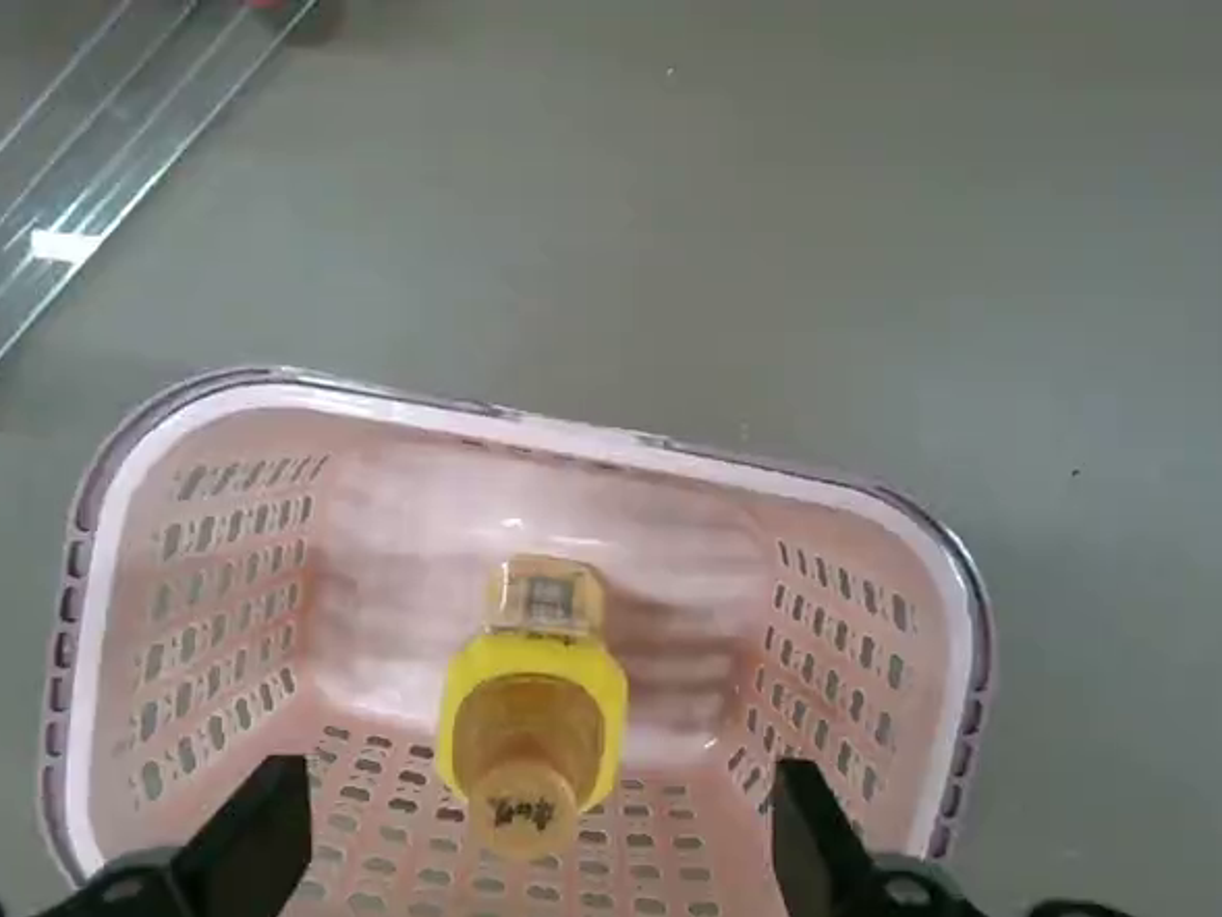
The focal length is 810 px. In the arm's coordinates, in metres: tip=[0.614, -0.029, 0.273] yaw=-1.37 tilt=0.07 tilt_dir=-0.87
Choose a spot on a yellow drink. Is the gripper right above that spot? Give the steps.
Yellow drink: at (534, 716)
Spot straight below the gripper: (547, 620)
Error right in the picture: about -0.005 m
Error up in the picture: about -0.017 m
Picture right, in the arm's axes = (cos(yaw), sin(yaw)) = (cos(-1.37), sin(-1.37)) = (0.199, -0.980)
Picture up, in the arm's axes = (-sin(yaw), cos(yaw)) = (0.980, 0.199)
Move = error right * picture right + error up * picture up = -0.005 * (0.199, -0.980) + (-0.017) * (0.980, 0.199) = (-0.018, 0.002) m
Goal = tip + move = (0.614, -0.029) + (-0.018, 0.002) = (0.596, -0.027) m
Length of the move = sqrt((-0.018)^2 + 0.002^2) = 0.018 m
Lined up (within 0.02 m)? 0.018 < 0.02, so yes
